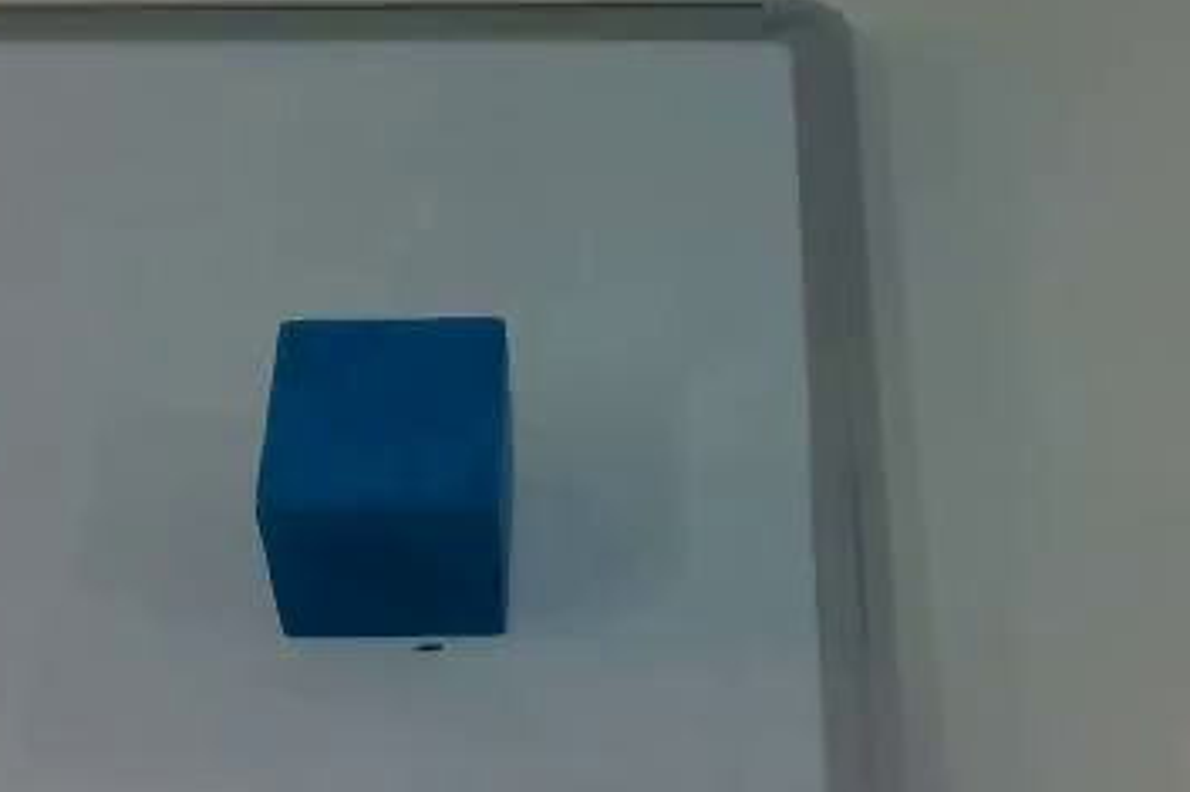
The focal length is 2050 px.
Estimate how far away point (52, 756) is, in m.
0.432
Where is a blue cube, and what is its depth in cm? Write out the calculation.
Location: (385, 436)
Endpoints: (384, 321), (384, 635)
Apparent size = 635 − 321 = 314 px
True size ≈ 6.8 cm
Distance from the camera = focal length × true size / apparent size = 2050 × 6.8 / 314 = 44.4 cm
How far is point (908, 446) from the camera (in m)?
0.481
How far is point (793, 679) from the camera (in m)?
0.439
